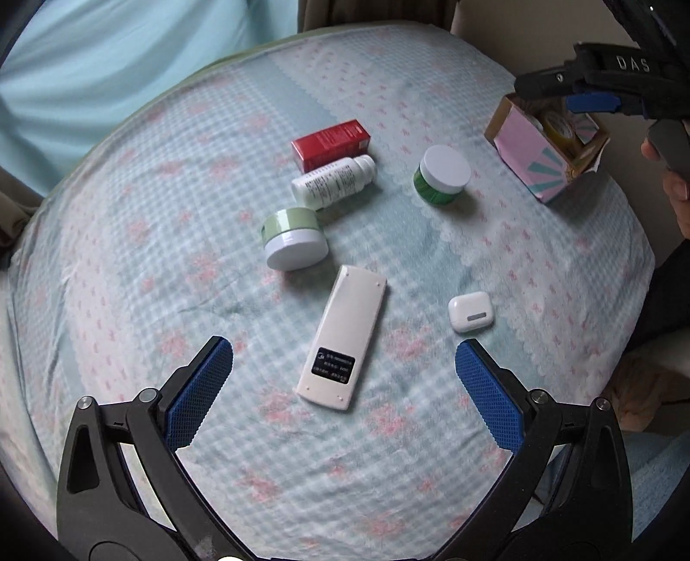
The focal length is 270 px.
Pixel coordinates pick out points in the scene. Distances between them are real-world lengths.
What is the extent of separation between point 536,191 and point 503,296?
0.207 meters

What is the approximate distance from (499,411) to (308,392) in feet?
0.703

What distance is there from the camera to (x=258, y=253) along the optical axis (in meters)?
0.314

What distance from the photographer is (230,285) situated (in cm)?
30.0

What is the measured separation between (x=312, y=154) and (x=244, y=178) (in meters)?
0.108

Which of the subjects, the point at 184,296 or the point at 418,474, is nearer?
the point at 418,474

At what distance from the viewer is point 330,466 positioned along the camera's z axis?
0.758 feet

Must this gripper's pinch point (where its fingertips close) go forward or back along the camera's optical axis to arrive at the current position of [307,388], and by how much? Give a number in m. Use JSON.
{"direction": "forward", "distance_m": 0.118}

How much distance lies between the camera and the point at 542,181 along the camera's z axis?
1.087 feet

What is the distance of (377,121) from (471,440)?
18.85 inches

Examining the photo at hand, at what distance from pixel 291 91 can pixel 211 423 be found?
0.542 metres

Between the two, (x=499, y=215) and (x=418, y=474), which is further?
(x=499, y=215)

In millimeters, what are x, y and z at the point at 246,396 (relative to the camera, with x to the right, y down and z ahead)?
(-111, 148, 257)

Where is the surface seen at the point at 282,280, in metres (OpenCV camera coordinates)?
(-0.073, 0.018, 0.305)

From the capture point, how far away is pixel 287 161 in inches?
14.19

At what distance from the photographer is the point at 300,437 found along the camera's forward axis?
0.798 feet

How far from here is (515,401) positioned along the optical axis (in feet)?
0.211

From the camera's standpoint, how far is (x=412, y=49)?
1.603 feet

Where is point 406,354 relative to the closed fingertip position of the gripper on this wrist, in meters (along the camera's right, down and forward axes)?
(0.068, 0.065, 0.149)

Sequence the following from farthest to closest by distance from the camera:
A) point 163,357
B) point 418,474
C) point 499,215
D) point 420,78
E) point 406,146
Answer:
1. point 420,78
2. point 406,146
3. point 499,215
4. point 163,357
5. point 418,474

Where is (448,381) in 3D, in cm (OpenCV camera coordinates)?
(11.7, 13.3, 26.6)

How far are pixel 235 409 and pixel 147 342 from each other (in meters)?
0.149

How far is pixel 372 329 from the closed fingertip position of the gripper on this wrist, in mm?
154

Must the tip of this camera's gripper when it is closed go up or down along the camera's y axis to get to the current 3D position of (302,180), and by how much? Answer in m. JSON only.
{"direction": "up", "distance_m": 0.134}

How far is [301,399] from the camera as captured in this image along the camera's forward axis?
258 millimetres

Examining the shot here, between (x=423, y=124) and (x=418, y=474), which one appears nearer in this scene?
(x=418, y=474)

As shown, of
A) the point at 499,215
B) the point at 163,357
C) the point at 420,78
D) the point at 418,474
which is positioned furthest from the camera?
the point at 420,78
